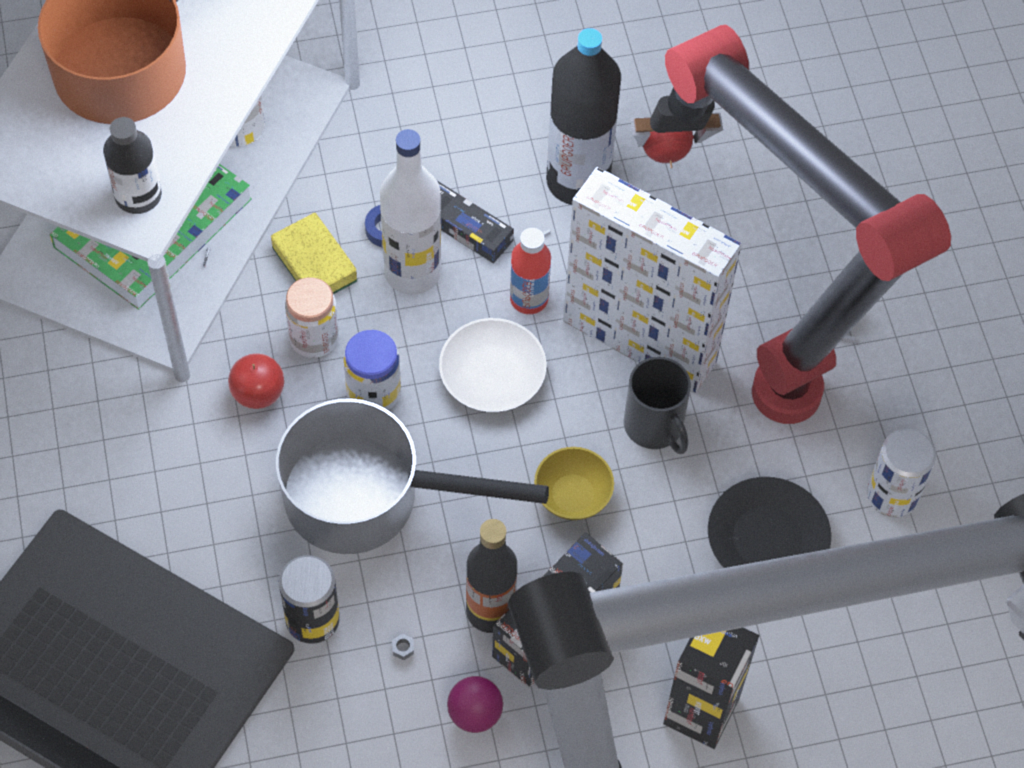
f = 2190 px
Ranking the bowl at (492, 364) and the box at (709, 683) by distance from the camera, which comes out farther? Tell me briefly.
the bowl
Estimate depth: the spot at pixel (194, 619). Report lengths in meters. Round it. Tell me briefly.
About 2.7 metres.
In this image, is the bottle at (530, 273) over 6 metres away from the camera?
nope
Compute the depth of the spot at pixel (595, 223) in camera coordinates. Report lengths in meters. Round it. Tell me briefly.
Around 2.6 metres.
Measure how far the bowl at (492, 364) and the box at (709, 683) are from each other. Report lengths in meters. Round it. Answer in a sentence.
The distance is about 0.6 metres.
Report the depth value at the spot at pixel (313, 329). Report lengths in meters. Round it. Answer in a sentence.
I'd estimate 2.8 metres.
